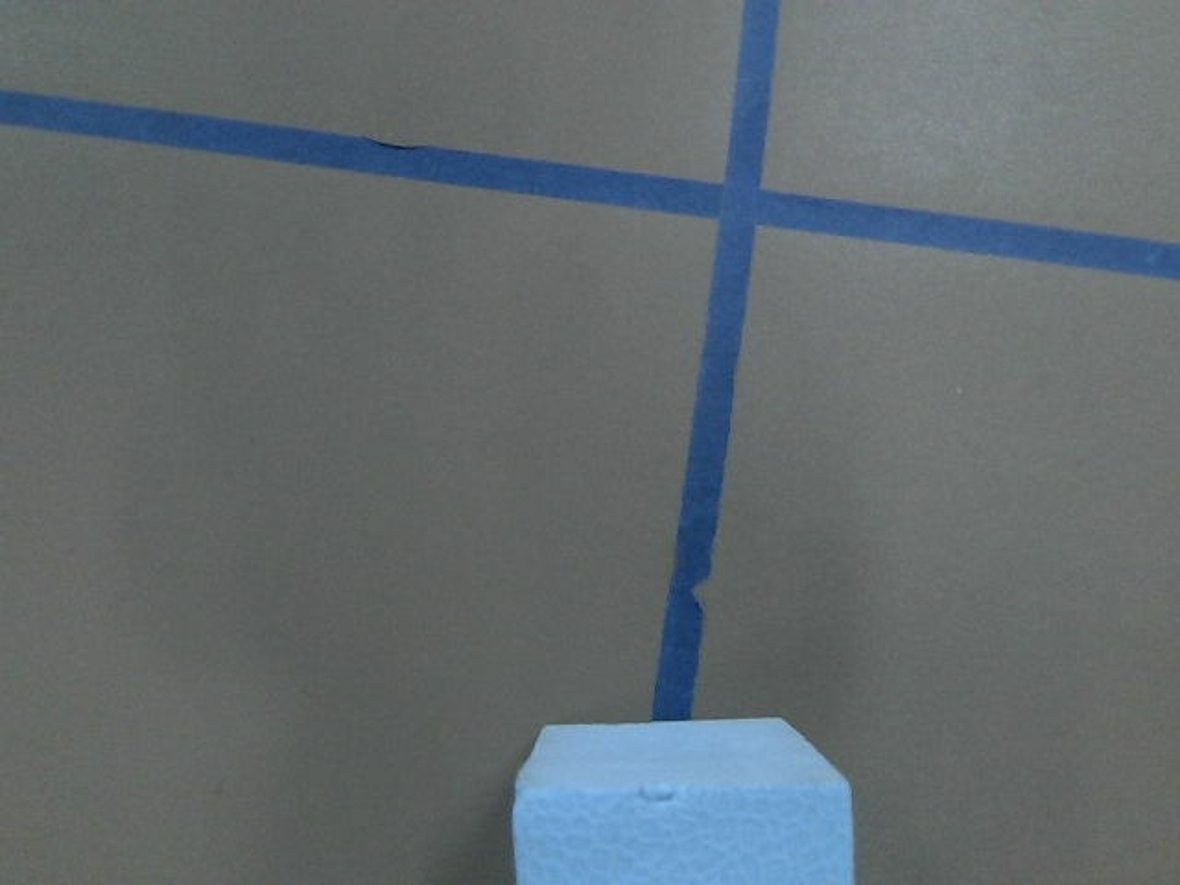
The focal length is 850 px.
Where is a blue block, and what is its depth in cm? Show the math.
Pixel: (727, 801)
Opposite edges: (517, 802), (850, 802)
Size in pixels = 850 - 517 = 333 px
Real size ~ 5.5 cm
Distance from the camera = focal length * real size / size in pixels = 850 * 5.5 / 333 = 14.0 cm
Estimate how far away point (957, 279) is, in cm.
22.2
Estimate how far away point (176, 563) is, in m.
0.22
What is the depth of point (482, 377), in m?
0.22
